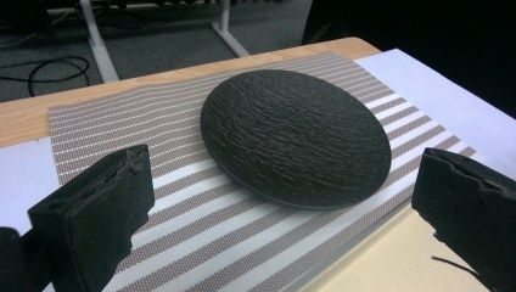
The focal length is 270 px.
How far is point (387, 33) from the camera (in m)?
1.081
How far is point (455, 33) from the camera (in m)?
0.845
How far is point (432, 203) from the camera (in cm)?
8.1
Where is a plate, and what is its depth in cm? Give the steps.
Position in the image: (296, 132)
Edges: (204, 106), (387, 171)
Span in pixels = √((387 − 204)² + (171 − 106)²) = 194 px
Actual span ≈ 20.1 cm
Distance = focal length × actual span / span in pixels = 270 × 20.1 / 194 = 28.0 cm
